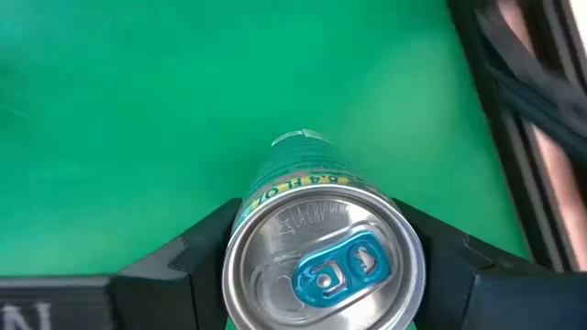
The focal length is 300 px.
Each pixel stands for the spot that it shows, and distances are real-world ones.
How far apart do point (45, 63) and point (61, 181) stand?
0.096 metres

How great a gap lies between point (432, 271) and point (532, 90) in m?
0.203

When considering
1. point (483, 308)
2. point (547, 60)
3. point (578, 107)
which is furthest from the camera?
point (547, 60)

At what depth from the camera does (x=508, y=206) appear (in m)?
0.250

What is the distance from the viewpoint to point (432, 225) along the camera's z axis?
81 mm

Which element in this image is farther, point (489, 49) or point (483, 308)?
point (489, 49)

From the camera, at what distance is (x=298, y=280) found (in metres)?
0.074

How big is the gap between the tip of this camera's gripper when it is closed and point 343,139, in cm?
14.4

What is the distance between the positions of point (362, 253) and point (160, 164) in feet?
0.693

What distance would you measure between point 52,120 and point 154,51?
0.101 meters

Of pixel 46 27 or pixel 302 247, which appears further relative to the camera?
pixel 46 27

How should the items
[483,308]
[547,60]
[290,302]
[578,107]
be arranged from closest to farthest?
[483,308]
[290,302]
[578,107]
[547,60]

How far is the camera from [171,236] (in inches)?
9.75

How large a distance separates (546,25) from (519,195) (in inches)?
5.43

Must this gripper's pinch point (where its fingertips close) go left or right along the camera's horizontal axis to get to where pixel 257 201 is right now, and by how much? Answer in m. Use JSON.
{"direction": "left", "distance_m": 0.020}

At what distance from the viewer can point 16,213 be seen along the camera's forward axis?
24.5cm

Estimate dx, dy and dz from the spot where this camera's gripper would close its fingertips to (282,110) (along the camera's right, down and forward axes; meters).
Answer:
(-0.019, -0.063, 0.132)

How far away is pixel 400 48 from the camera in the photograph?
0.782 feet

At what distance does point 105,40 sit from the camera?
0.235m

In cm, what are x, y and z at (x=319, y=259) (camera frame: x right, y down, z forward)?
(0.7, 2.3, 7.4)

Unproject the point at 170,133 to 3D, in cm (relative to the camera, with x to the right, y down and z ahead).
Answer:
(-9.9, -2.6, 24.1)

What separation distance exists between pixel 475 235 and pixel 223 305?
0.809 ft

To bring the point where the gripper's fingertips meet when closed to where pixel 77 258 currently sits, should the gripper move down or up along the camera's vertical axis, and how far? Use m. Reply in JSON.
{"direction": "down", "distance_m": 0.060}

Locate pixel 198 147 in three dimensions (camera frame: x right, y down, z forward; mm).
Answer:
(-76, -15, 242)

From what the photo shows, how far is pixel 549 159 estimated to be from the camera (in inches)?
9.18

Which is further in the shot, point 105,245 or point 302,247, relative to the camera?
point 105,245

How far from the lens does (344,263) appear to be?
0.074 metres
